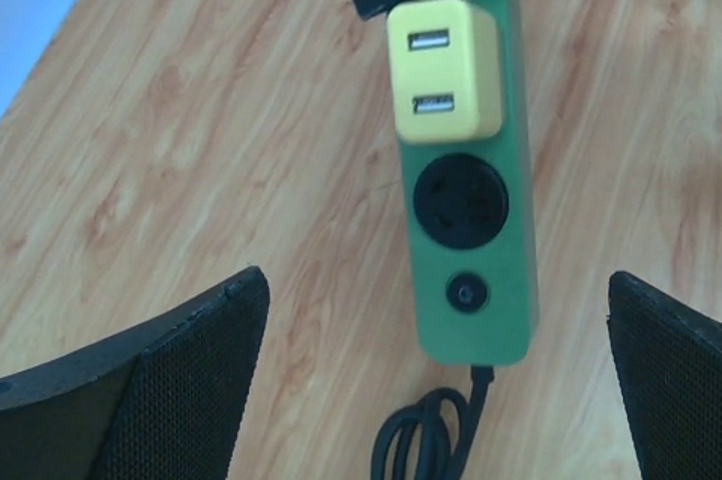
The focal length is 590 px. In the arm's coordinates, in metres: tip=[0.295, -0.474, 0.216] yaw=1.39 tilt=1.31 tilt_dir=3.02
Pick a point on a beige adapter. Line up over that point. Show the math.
Beige adapter: pixel (442, 39)
Where the gripper would land: (488, 359)
Gap right in the image ≈ 0.004 m
Gap up in the image ≈ 0.070 m
Image right, in the arm's axes = (cos(yaw), sin(yaw)) = (cos(1.39), sin(1.39)) = (0.180, 0.984)
Image up, in the arm's axes = (-sin(yaw), cos(yaw)) = (-0.984, 0.180)
Move = gap right × image right + gap up × image up = 0.004 × (0.180, 0.984) + 0.070 × (-0.984, 0.180) = (-0.068, 0.017) m
New position = tip + move = (0.295, -0.474) + (-0.068, 0.017) = (0.227, -0.457) m
Distance to move = √((-0.068)² + 0.017²) = 0.070 m
Already lined up (within 0.02 m)? 0.070 ≥ 0.02, so no
